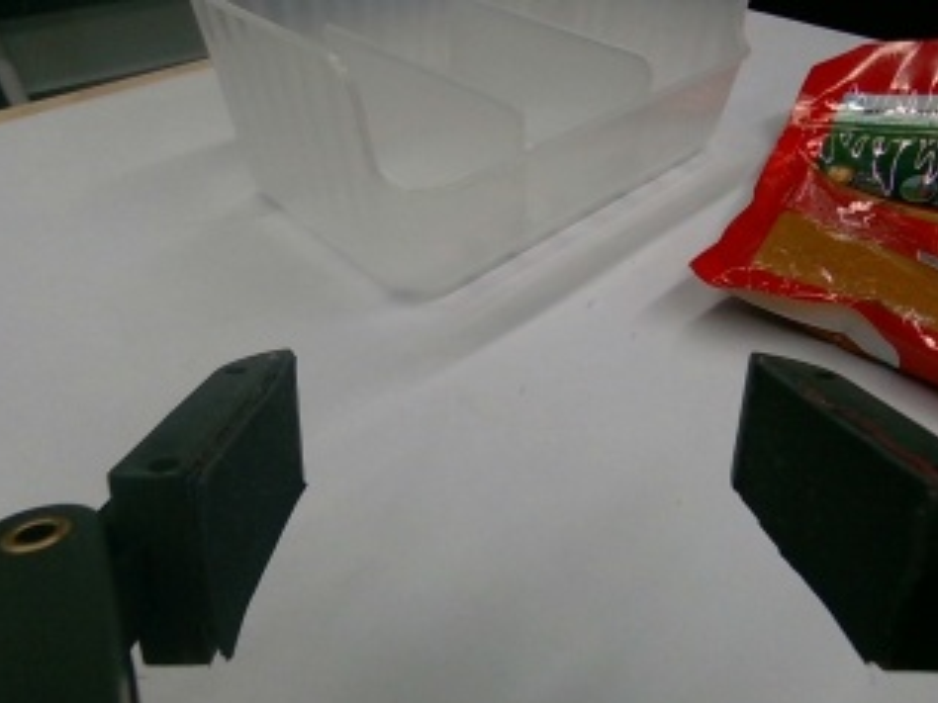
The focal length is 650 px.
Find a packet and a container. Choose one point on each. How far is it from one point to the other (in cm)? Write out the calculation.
Packet: at (903, 238), depth ≈ 26.1 cm
Container: at (449, 123), depth ≈ 26.1 cm
Difference across the image ≈ 19.1 cm
Depth difference = 26.1 - 26.1 = 0.0 cm
Distance = sqrt(difference across the image^2 + depth difference^2) = sqrt(19.1^2 + 0.0^2) = 19.1 cm
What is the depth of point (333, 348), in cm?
23.5
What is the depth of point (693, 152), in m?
0.333
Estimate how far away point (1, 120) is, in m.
0.362
